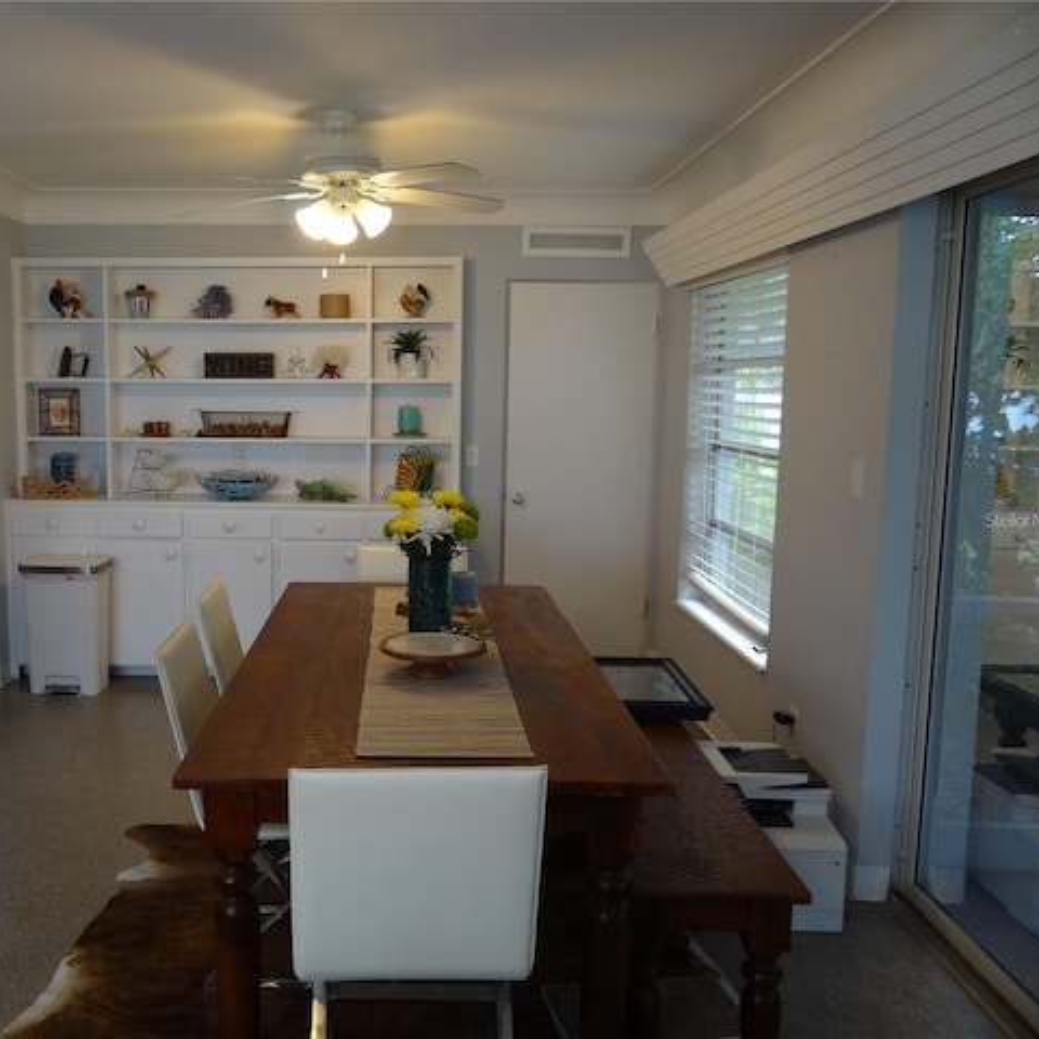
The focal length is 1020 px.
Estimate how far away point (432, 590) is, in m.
2.861
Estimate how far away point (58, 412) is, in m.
5.426
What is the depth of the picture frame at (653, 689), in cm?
336.3
